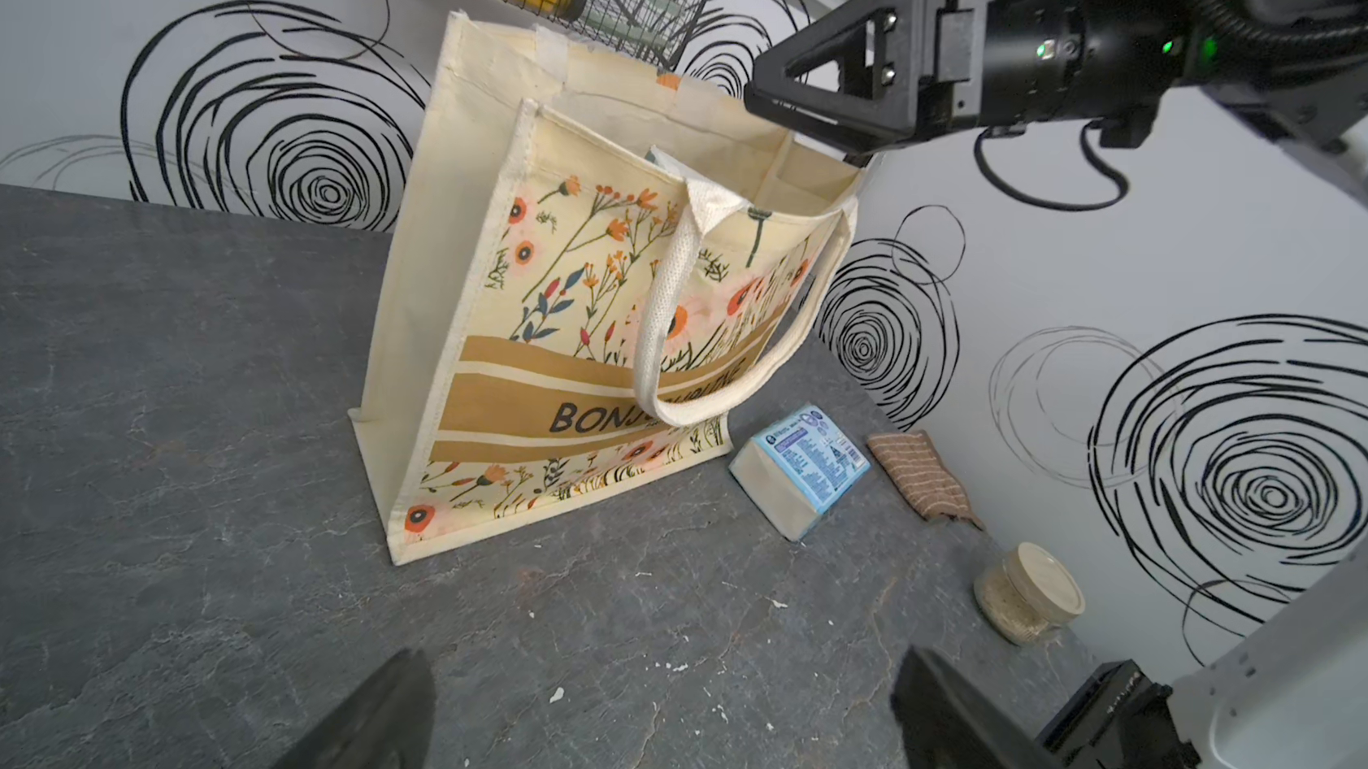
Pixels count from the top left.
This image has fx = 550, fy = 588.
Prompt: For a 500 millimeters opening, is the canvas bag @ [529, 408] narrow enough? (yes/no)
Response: yes

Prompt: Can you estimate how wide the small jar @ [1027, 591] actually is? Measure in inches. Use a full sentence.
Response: A grasp on the small jar @ [1027, 591] requires a jaw opening of about 3.9 inches.

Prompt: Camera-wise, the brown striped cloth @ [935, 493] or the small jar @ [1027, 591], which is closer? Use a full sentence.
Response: Depth-wise, of the brown striped cloth @ [935, 493] and the small jar @ [1027, 591], the nearer is the small jar.

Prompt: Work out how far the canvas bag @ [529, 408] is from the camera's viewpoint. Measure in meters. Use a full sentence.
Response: From the lens, the canvas bag @ [529, 408] is about 0.346 meters away.

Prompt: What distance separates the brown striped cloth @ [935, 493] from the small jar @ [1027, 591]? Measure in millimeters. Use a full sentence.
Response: The distance from the brown striped cloth @ [935, 493] to the small jar @ [1027, 591] is 157 millimeters.

